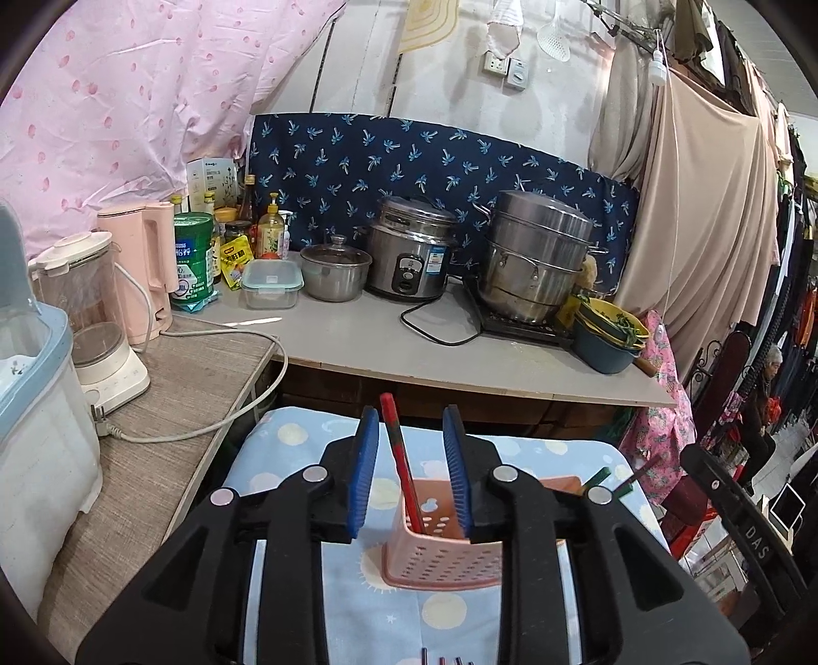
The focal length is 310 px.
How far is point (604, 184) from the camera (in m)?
0.909
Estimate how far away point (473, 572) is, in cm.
24.1
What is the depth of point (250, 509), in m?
0.066
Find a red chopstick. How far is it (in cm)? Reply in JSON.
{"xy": [387, 402], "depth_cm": 20.5}
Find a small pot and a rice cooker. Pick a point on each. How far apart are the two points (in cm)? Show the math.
Small pot: at (336, 268), depth: about 73.1 cm
Rice cooker: at (413, 241), depth: about 76.7 cm
Offset in the image plane: about 19.9 cm
Depth offset = 76.7 - 73.1 = 3.6 cm
Total distance = sqrt(offset in the image plane^2 + depth offset^2) = sqrt(19.9^2 + 3.6^2) = 20.2 cm
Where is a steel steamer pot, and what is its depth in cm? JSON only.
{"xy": [538, 236], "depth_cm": 67.4}
